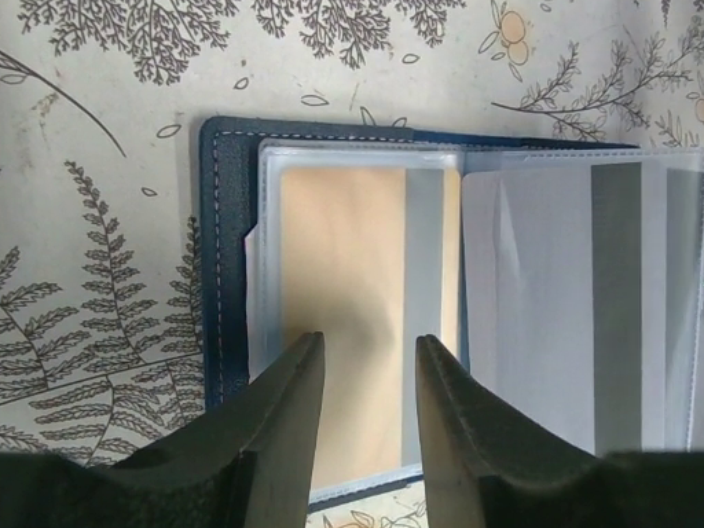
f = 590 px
Prompt: Which is farther out, the point at (154, 263) or the point at (659, 90)?
Response: The point at (659, 90) is the more distant one.

Prompt: Say which is nearer to the lens: the point at (490, 421) or the point at (447, 315).
Response: Going with the point at (490, 421).

Prompt: i need the depth for the point at (571, 297)
Response: The depth is 180 millimetres.

Prompt: Find the depth of the point at (131, 246).
Response: 136 millimetres.

Prompt: Report the point-to-point distance between the point at (490, 421) and the point at (659, 90).
Response: About 185 millimetres apart.

Prompt: Estimate the true distance between the point at (447, 315) and the point at (571, 297).
Response: I get 42 millimetres.

Prompt: How far does the point at (83, 43) lie from the point of view of this shot?
Response: Roughly 128 millimetres.

